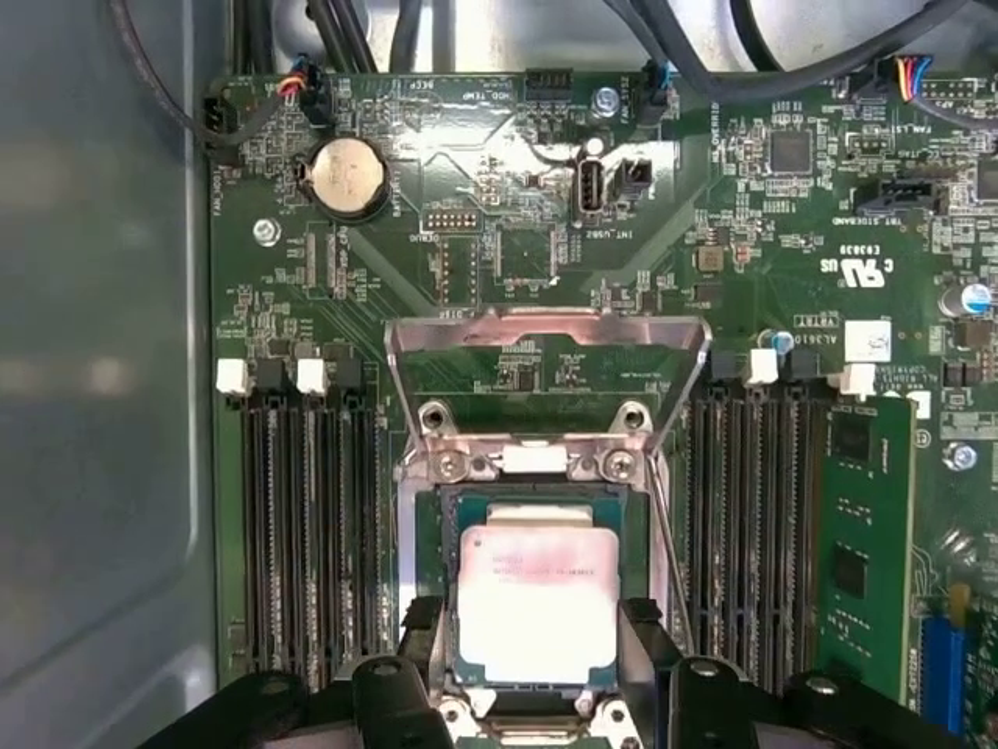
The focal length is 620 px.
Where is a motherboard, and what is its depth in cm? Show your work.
Pixel: (819, 225)
Opposite edges: (604, 74), (604, 688)
Apparent span = 688 - 74 = 614 px
Real span ≈ 16.9 cm
Distance from the camera = focal length × real span / apparent span = 620 × 16.9 / 614 = 17.1 cm
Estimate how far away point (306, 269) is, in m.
0.172
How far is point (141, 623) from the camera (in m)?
0.143
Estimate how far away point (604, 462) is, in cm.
16.9
